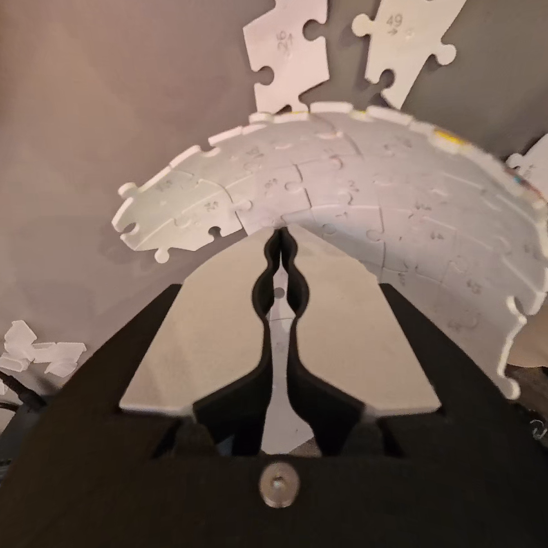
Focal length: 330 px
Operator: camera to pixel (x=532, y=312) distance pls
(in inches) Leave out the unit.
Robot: 3.3
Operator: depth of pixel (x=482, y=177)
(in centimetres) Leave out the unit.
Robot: 7.1
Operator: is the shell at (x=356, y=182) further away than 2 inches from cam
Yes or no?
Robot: yes
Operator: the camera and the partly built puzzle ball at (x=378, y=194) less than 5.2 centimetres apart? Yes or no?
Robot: no
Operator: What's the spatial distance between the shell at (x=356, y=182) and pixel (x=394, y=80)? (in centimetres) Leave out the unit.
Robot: 4.1
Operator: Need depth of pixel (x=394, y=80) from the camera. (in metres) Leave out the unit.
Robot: 0.106
